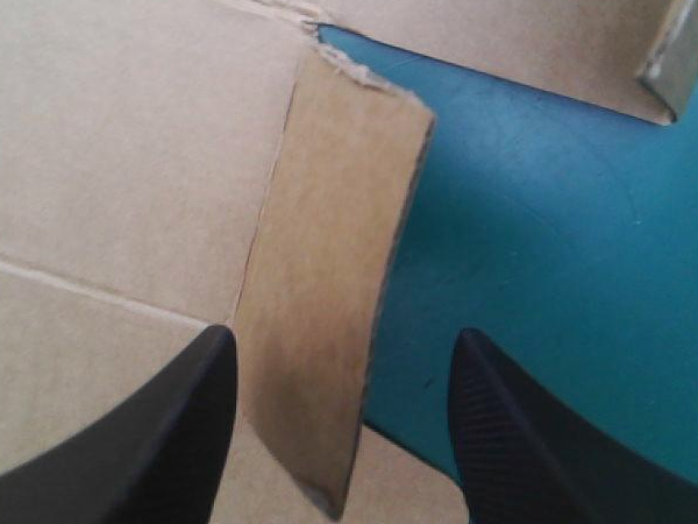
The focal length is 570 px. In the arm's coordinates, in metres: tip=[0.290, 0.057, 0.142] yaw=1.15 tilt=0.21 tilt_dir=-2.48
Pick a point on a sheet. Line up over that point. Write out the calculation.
Sheet: pixel (105, 139)
Spot straight below the gripper: (342, 368)
Offset right in the picture ≈ -0.086 m
Offset up in the picture ≈ 0.037 m
Picture right, in the arm's axes = (cos(yaw), sin(yaw)) = (cos(1.15), sin(1.15)) = (0.408, 0.913)
Picture up, in the arm's axes = (-sin(yaw), cos(yaw)) = (-0.913, 0.408)
Move = offset right × picture right + offset up × picture up = -0.086 × (0.408, 0.913) + 0.037 × (-0.913, 0.408) = (-0.069, -0.063) m
New position = tip + move = (0.290, 0.057) + (-0.069, -0.063) = (0.221, -0.006) m
Length of the move = √((-0.069)² + (-0.063)²) = 0.093 m
Already lined up (within 0.02 m)? 0.093 ≥ 0.02, so no
